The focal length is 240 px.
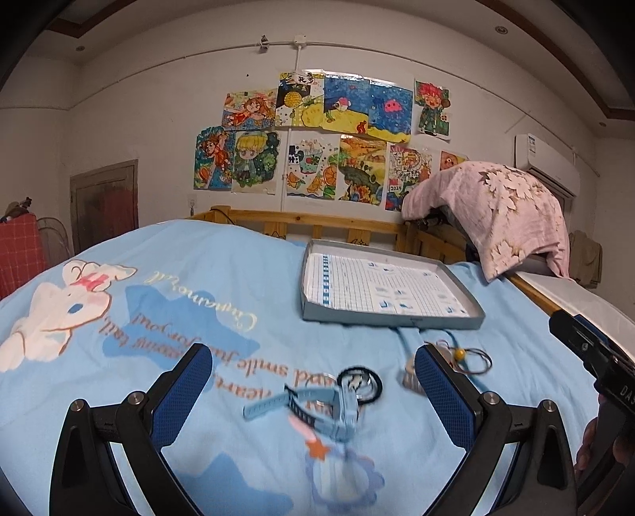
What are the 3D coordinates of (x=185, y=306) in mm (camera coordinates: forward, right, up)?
(318, -186, -43)

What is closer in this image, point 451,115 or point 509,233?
point 509,233

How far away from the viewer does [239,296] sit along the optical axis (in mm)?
385

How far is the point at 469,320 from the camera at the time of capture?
14.57 inches

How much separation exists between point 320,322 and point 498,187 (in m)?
0.66

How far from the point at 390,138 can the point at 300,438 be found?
4.473 ft

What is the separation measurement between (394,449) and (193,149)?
1.53 m

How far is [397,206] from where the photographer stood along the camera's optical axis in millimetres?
1261

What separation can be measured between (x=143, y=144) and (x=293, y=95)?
0.99m

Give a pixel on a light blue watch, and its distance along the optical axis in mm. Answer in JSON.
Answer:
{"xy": [313, 403], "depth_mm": 226}

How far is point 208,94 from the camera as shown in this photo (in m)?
1.03

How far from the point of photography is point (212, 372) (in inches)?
9.45

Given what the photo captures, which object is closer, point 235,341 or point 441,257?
point 235,341

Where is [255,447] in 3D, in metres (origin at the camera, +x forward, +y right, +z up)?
(0.165, -0.049, -0.143)

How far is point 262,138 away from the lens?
1142 millimetres

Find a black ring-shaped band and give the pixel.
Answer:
(377, 382)

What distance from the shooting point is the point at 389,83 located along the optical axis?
3.278 feet

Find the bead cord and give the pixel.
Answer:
(460, 354)

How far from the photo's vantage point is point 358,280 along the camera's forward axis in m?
0.49

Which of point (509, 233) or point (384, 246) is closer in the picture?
point (509, 233)
